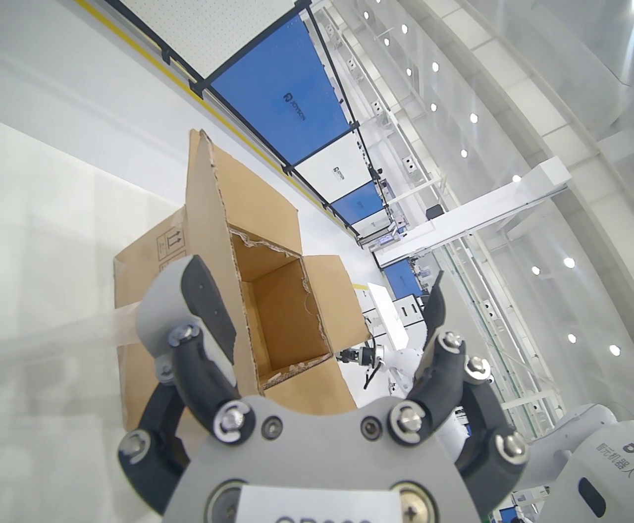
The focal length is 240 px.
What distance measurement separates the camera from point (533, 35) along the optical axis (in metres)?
3.357

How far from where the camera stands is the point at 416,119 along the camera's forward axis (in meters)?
6.140

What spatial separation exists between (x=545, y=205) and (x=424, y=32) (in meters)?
4.562

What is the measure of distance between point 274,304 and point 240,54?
2125 millimetres

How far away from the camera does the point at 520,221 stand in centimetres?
510.1

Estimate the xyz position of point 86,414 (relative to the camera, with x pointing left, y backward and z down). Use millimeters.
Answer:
(265, -245, 172)

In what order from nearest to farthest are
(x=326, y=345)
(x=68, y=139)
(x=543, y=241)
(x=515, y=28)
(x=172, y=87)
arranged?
1. (x=326, y=345)
2. (x=68, y=139)
3. (x=172, y=87)
4. (x=515, y=28)
5. (x=543, y=241)

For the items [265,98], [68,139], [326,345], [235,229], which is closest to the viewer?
[235,229]

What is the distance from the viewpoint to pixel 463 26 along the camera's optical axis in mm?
4330

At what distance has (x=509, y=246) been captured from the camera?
5.627 m

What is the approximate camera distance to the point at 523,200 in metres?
4.086

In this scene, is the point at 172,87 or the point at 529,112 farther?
the point at 529,112

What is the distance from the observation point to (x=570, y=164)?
3626 millimetres

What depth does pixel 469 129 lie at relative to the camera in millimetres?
5019

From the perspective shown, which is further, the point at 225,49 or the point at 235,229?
the point at 225,49

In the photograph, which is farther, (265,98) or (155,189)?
(265,98)

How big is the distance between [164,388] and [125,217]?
42.0 centimetres

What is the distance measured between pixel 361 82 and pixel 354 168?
401.7cm

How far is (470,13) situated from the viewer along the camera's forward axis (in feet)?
13.741

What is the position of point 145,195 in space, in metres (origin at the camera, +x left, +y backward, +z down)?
(0.328, -0.430, -0.125)

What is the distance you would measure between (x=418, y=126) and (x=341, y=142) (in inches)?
180.27

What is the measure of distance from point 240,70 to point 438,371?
247.3 cm

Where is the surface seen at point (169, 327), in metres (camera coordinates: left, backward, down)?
(0.053, -0.082, 0.023)
